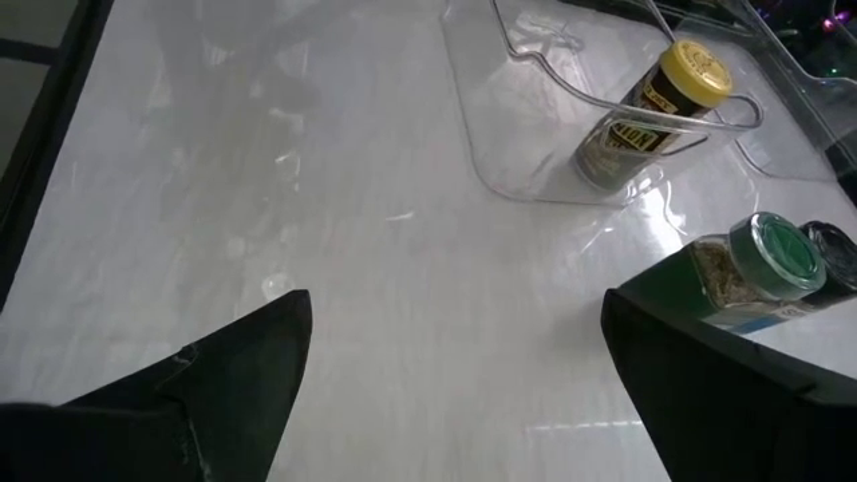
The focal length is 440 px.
Hit the green jar at (733, 279) from its left side, as seen in the image: would it move toward the picture's middle?
No
If pixel rows were numbered from the bottom of the photo upward, which of the green jar at (733, 279) or the yellow-lidded spice jar at (686, 86) would sit on a higher-numbered row?
The yellow-lidded spice jar
